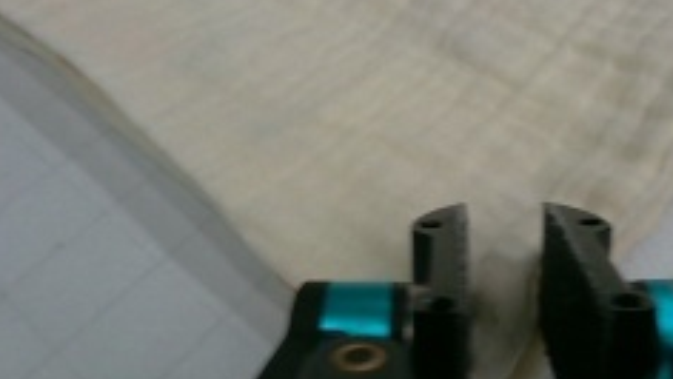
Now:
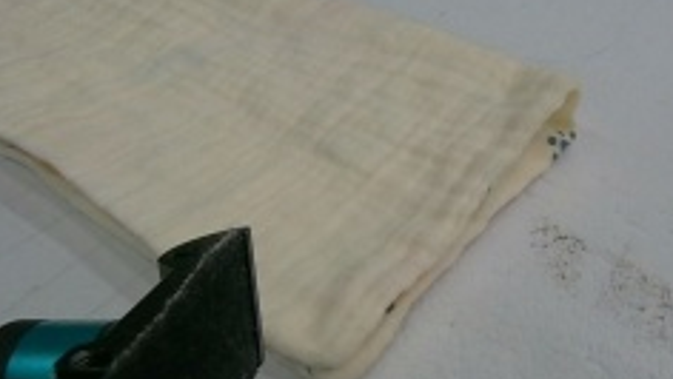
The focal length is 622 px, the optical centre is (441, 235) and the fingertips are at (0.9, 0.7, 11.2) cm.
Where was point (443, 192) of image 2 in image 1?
[636, 115]
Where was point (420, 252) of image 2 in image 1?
[603, 211]
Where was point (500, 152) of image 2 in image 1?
out of view
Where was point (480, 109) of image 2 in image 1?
out of view
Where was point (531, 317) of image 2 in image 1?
out of view
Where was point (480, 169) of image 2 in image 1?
out of view
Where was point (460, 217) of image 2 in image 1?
[667, 158]
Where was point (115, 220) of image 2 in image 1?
[158, 147]
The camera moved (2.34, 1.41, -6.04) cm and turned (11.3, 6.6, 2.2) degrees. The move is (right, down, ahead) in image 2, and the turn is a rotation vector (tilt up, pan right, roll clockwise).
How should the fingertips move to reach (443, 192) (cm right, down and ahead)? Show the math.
Same point in image 1: (636, 115)
Lens distortion: small
With the camera's turn undone = (636, 115) rotated by (-11.3, -6.6, -2.2) degrees = (554, 235)
Disparity in x = 554 - 443 = 111 px
Pixels from centre = 554 - 441 = 113 px
Depth = (focal length * move right - pixels from centre * move ahead) / disparity = (622 * 2.34 - 113 * (-6.04)) / 111 = (1455.48 - (-682.52)) / 111 = 2138 / 111 = 19.3 cm
Right of the camera = (x - centre x) * depth / focal length = (443 - 441) * 19.3 / 622 = 0.1 cm
Down from the camera = (y - centre y) * depth / focal length = (192 - 235) * 19.3 / 622 = -1.3 cm
From the fingertips = (right, down, depth) - fingertips = (0.1, -1.3, 19.3) - (0.9, 0.7, 11.2) = (-0.8, -2.0, 8.1) cm
Is that point where the fingertips would close? no
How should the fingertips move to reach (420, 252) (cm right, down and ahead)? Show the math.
Same point in image 1: (603, 211)
Lens distortion: small
With the camera's turn undone = (603, 211) rotated by (-11.3, -6.6, -2.2) degrees = (531, 329)
Disparity in x = 531 - 420 = 111 px
Pixels from centre = 531 - 441 = 90 px
Depth = (focal length * move right - pixels from centre * move ahead) / disparity = (622 * 2.34 - 90 * (-6.04)) / 111 = (1455.48 - (-543.6)) / 111 = 1999.08 / 111 = 18.0 cm
Right of the camera = (x - centre x) * depth / focal length = (420 - 441) * 18.0 / 622 = -0.6 cm
Down from the camera = (y - centre y) * depth / focal length = (252 - 235) * 18.0 / 622 = 0.5 cm
From the fingertips = (right, down, depth) - fingertips = (-0.6, 0.5, 18.0) - (0.9, 0.7, 11.2) = (-1.5, -0.2, 6.8) cm
Is that point where the fingertips would close? no
